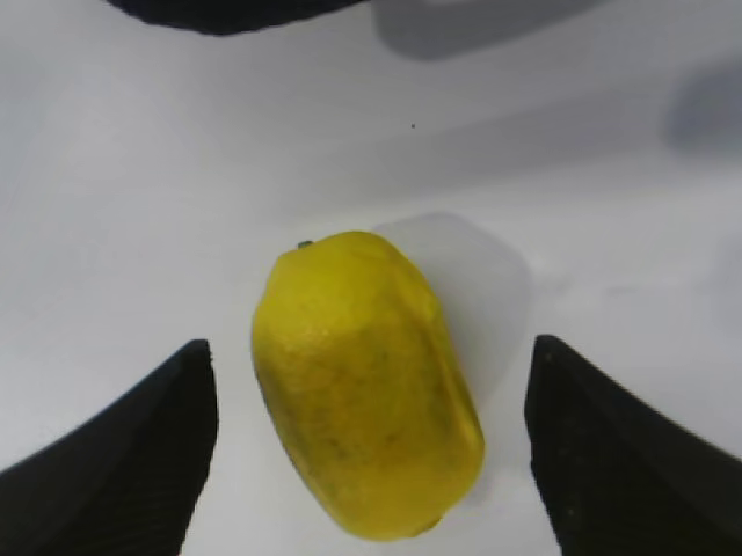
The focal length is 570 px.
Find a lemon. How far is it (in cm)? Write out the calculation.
Position in the image: (366, 396)
Edges: (273, 418), (456, 357)
Apparent span = sqrt((456 - 273)^2 + (418 - 357)^2) = 193 px
Actual span ≈ 4.1 cm
Depth = focal length * actual span / apparent span = 570 * 4.1 / 193 = 12.1 cm
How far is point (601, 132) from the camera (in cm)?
16.3
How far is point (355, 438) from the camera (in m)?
0.112
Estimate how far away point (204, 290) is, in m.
0.165
